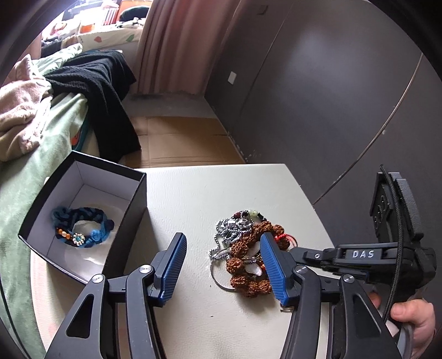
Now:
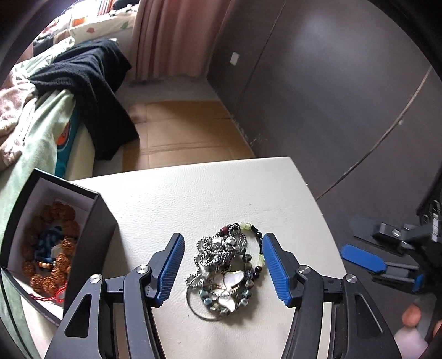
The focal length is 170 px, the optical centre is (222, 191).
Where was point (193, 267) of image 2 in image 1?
[213, 244]
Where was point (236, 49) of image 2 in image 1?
[234, 68]
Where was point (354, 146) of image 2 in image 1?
[341, 157]
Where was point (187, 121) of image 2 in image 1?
[187, 136]
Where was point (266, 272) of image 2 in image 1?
hidden
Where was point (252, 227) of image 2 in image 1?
[258, 214]
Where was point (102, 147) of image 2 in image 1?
[106, 155]
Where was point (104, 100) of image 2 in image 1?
[112, 109]
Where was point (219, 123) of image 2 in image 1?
[216, 139]
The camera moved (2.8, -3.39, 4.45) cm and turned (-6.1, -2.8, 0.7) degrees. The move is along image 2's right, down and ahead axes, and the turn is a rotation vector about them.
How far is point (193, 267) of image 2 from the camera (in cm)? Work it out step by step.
Same point in image 1: (213, 244)
Lens distortion: too large to triangulate
Estimated depth ≈ 15.4 cm
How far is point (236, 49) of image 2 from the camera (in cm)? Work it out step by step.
Same point in image 1: (234, 68)
Lens distortion: too large to triangulate
Estimated depth ≈ 84.5 cm
